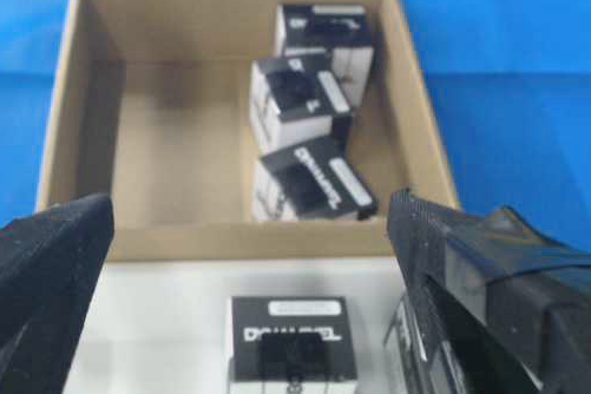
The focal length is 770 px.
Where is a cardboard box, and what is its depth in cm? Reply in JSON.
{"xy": [149, 126], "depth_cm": 52.3}
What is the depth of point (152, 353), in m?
0.414
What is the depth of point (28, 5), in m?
0.602
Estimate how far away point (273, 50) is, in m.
0.559
